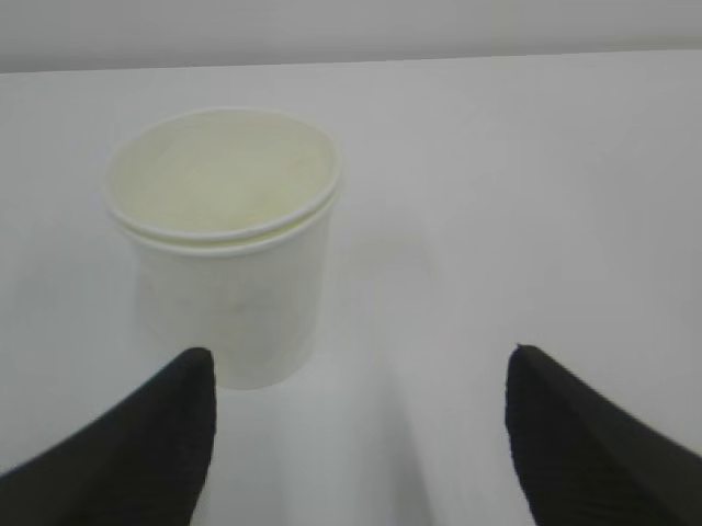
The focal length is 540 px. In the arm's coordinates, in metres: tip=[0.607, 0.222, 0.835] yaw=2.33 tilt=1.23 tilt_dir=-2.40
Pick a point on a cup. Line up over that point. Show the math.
Cup: at (235, 290)
Spot straight below the gripper: (345, 523)
Gap right in the image ~ -0.038 m
Gap up in the image ~ 0.050 m
Image right, in the arm's axes = (cos(yaw), sin(yaw)) = (cos(2.33), sin(2.33)) = (-0.688, 0.725)
Image up, in the arm's axes = (-sin(yaw), cos(yaw)) = (-0.725, -0.688)
Move = gap right * image right + gap up * image up = -0.038 * (-0.688, 0.725) + 0.050 * (-0.725, -0.688) = (-0.010, -0.062) m
Target = tip + move = (0.607, 0.222) + (-0.010, -0.062) = (0.597, 0.160) m
Distance to move = sqrt((-0.010)**2 + (-0.062)**2) = 0.063 m
Lined up before moving (within 0.02 m)? 0.063 >= 0.02, so no
